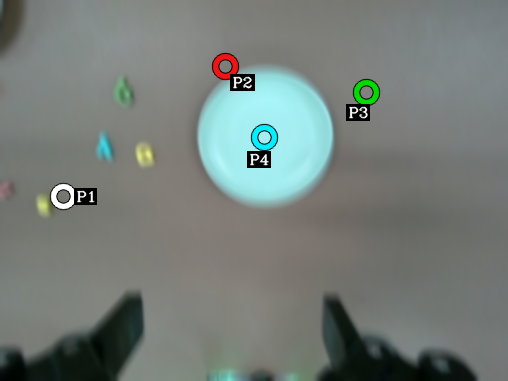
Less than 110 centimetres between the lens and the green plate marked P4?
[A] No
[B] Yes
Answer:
B
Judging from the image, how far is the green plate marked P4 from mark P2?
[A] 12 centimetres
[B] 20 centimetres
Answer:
A
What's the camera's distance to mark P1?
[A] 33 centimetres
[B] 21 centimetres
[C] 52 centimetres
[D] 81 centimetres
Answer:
C
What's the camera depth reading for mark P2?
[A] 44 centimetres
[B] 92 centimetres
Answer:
A
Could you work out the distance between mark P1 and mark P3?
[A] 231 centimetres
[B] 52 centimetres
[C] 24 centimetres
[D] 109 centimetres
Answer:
B
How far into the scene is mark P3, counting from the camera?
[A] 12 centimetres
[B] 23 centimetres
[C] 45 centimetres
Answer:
C
